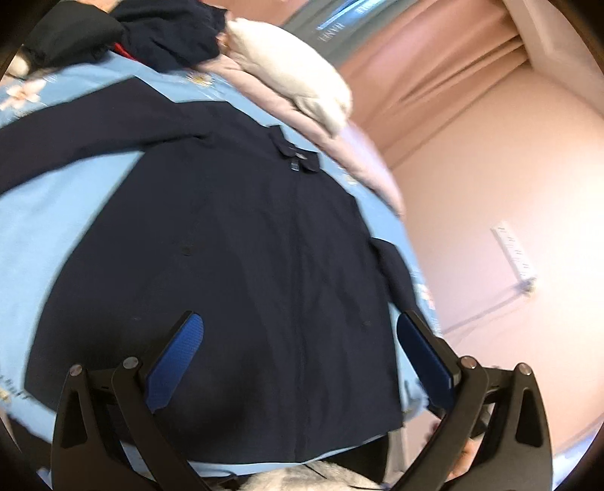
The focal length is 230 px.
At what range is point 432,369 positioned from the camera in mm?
72

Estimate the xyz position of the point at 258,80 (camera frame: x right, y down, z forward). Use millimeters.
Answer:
(-132, -515, 575)

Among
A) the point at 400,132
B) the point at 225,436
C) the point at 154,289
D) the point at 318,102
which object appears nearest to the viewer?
the point at 225,436

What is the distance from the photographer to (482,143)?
1.028m

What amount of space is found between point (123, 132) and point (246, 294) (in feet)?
0.917

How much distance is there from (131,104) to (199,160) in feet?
0.527

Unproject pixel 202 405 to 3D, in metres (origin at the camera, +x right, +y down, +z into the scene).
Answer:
(-0.082, 0.130, 0.149)

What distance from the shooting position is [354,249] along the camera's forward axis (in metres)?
0.464

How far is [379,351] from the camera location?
34.1 centimetres

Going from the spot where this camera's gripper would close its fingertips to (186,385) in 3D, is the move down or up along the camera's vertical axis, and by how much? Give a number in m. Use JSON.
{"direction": "down", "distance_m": 0.079}

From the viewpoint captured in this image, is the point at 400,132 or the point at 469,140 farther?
the point at 400,132

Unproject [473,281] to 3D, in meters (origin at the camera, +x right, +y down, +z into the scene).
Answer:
(0.859, 0.166, 0.933)

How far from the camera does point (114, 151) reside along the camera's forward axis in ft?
0.704

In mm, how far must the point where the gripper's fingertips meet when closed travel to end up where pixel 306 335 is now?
159

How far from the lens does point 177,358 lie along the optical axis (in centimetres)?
8.1

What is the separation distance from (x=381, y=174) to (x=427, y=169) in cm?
72.6

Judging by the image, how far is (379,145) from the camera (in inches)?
57.19

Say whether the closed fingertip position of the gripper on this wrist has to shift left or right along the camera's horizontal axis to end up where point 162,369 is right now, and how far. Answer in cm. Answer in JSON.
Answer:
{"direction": "left", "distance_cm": 5.2}

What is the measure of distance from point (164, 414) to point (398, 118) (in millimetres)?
1697

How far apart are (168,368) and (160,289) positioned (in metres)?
0.138

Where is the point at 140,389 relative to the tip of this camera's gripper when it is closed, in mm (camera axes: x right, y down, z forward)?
(-54, 13, -77)

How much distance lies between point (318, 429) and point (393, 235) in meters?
0.681

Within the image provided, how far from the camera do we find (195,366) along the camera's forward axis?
16.8 centimetres

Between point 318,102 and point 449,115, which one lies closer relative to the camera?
point 318,102

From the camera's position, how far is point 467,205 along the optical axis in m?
1.075

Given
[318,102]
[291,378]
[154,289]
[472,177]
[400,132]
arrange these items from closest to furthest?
[154,289], [291,378], [318,102], [472,177], [400,132]
